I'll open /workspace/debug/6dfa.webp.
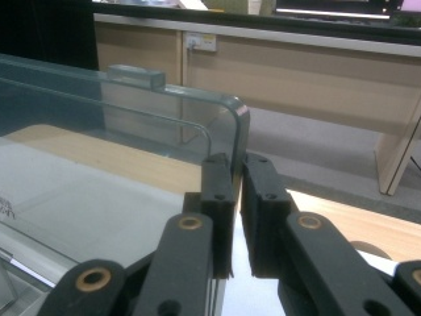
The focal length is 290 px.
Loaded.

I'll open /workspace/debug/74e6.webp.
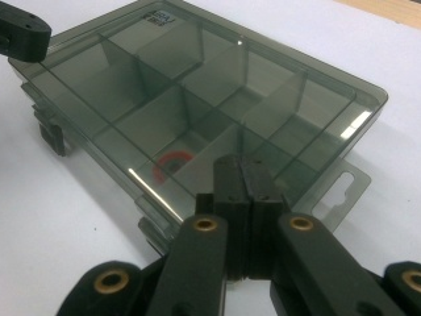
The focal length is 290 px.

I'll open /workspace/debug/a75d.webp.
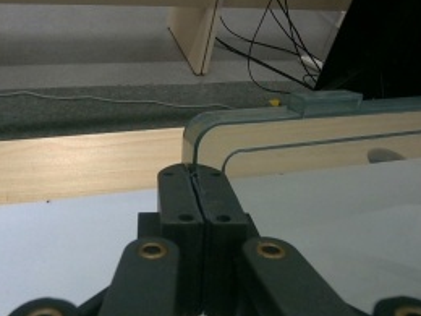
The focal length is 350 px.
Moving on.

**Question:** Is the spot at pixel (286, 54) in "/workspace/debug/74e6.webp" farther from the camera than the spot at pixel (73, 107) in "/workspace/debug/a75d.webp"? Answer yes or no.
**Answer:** No.

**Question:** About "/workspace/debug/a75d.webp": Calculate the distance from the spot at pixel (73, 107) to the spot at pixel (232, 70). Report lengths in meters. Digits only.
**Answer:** 0.71

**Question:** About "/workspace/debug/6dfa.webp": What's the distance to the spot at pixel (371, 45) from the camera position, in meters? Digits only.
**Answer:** 1.19

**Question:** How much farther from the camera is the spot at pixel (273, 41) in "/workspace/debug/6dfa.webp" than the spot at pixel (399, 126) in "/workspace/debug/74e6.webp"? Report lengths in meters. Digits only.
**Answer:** 1.18

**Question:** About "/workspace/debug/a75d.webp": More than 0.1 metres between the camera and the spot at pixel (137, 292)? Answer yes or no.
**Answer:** No.

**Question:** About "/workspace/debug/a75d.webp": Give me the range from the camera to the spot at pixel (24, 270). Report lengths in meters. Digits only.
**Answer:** 0.29

